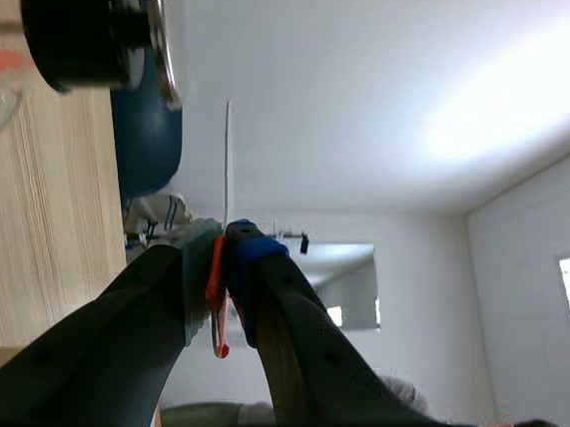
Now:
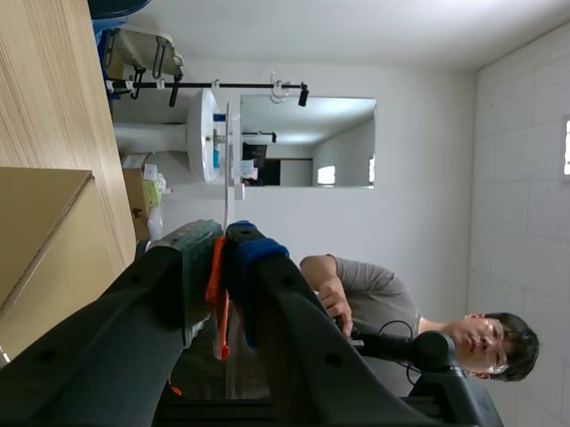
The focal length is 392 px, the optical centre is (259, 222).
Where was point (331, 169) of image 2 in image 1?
[338, 310]
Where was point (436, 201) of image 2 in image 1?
[448, 342]
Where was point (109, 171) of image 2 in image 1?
hidden
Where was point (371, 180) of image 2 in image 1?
[378, 321]
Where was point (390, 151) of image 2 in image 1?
[394, 292]
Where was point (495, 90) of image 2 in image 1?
[485, 232]
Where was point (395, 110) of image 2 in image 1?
[393, 253]
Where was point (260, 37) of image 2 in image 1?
[262, 193]
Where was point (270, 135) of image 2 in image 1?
hidden
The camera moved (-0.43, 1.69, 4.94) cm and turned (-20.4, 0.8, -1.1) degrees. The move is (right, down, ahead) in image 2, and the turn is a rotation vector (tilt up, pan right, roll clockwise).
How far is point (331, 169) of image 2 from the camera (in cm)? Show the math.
In image 1: (338, 310)
Lens distortion: small
Corrected for the turn = (338, 310) rotated by (20.4, -0.8, 1.1) degrees = (331, 170)
Shift in y = 170 − 169 = 1 px, too small to triangulate
Estimated depth ≈ 268.3 cm
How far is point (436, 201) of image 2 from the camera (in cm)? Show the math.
In image 1: (448, 342)
Lens distortion: small
Corrected for the turn = (448, 342) rotated by (20.4, -0.8, 1.1) degrees = (432, 202)
Shift in x = 432 − 436 = -4 px, too small to triangulate
Estimated depth ≈ 257.3 cm
